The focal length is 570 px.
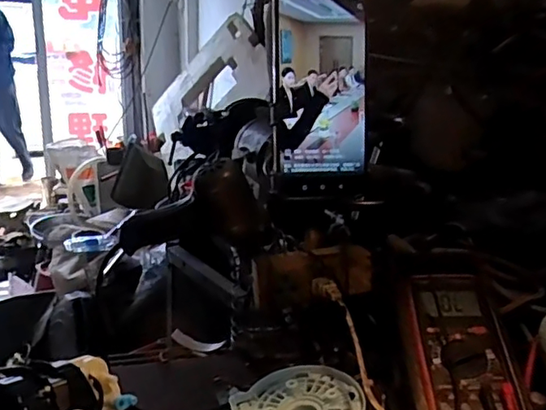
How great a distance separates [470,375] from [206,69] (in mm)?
2166

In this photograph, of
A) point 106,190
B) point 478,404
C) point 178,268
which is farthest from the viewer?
point 106,190

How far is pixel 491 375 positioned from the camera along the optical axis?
0.556m

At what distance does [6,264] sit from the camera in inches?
103.76

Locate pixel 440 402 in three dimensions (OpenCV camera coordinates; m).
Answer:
(0.159, 0.187, 0.542)

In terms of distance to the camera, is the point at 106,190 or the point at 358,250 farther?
the point at 106,190

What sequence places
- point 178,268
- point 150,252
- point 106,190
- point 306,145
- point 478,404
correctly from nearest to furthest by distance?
1. point 306,145
2. point 478,404
3. point 178,268
4. point 150,252
5. point 106,190

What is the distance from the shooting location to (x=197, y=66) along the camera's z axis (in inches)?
101.29

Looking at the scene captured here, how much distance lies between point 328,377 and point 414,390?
0.085 metres

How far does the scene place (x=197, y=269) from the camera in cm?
113.0

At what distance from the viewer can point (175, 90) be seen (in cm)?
260.4

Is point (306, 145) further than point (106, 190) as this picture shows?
No

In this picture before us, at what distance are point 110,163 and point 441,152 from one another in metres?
1.909

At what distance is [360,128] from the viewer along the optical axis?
457 millimetres

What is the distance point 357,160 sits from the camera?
0.460 meters

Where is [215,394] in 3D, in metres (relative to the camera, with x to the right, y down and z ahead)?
(-0.061, 0.203, 0.601)

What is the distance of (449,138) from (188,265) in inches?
21.64

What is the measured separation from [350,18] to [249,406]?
1.203 feet

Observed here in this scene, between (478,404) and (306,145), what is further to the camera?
(478,404)

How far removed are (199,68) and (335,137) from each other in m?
2.198

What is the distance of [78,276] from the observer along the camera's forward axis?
1991 mm

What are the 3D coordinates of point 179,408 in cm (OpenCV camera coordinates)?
(-9.5, 20.7, 57.1)

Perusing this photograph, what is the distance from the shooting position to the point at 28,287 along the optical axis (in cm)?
242.8
